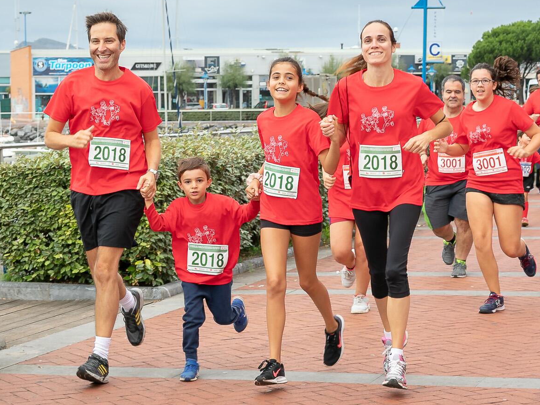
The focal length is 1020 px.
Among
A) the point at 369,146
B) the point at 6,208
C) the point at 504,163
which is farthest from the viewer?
the point at 6,208

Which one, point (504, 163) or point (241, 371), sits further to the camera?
point (504, 163)

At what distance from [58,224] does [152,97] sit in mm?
3437

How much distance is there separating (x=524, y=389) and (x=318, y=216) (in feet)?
5.27

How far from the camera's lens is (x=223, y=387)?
20.8 feet

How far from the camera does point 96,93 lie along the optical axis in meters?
6.46

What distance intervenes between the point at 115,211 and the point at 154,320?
2.42 meters

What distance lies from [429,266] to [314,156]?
5.41 meters

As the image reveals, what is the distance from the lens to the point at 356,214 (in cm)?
620

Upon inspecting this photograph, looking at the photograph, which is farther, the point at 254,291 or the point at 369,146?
the point at 254,291

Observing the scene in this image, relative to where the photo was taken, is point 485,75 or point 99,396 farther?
point 485,75

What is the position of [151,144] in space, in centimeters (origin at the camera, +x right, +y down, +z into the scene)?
(-78, -38, 667)

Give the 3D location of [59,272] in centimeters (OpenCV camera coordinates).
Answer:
(-204, 67, 994)

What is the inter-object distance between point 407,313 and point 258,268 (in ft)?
18.4

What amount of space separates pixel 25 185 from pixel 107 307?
3.75 metres

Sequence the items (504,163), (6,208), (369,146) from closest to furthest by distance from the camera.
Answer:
(369,146), (504,163), (6,208)

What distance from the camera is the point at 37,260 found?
990 centimetres

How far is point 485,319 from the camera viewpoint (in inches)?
325

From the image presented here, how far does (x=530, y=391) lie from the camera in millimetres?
5934

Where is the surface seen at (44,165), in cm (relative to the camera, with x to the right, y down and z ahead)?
(-220, -36, 994)

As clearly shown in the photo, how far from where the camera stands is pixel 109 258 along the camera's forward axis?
648 cm

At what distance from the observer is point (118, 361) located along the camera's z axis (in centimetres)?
719

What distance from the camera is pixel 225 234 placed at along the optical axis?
671 cm
